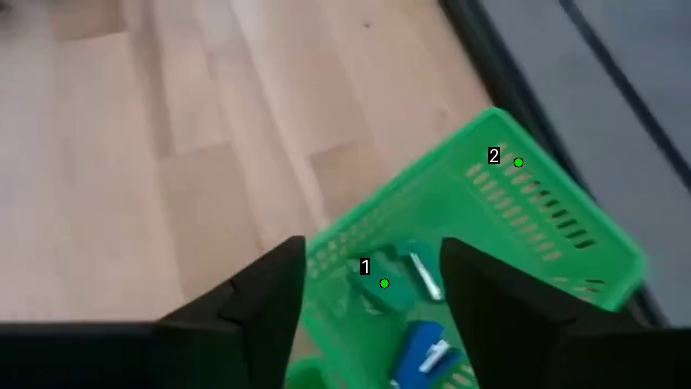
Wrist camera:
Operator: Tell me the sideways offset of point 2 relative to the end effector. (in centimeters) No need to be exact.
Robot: 9 to the right
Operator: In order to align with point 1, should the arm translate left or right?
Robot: right
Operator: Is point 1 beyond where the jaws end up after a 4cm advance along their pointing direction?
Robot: Yes
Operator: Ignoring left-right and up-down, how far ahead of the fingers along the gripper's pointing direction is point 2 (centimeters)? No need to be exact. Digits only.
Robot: 10
